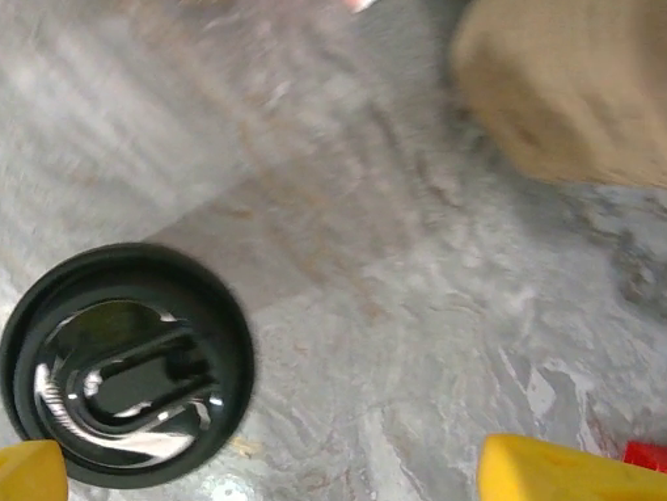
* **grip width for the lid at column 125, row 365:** 8.5 centimeters
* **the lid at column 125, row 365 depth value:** 16.4 centimeters
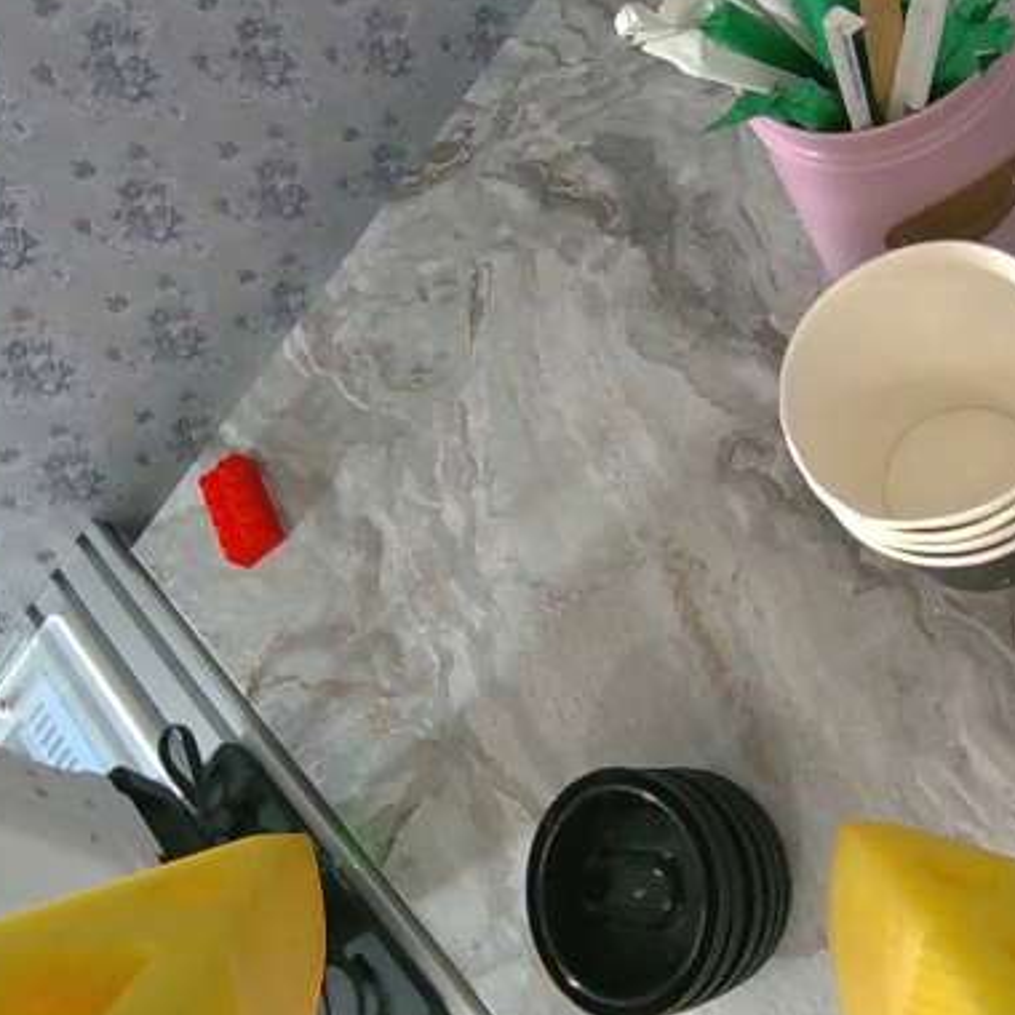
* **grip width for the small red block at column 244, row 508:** 4.0 centimeters
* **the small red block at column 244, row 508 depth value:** 61.5 centimeters
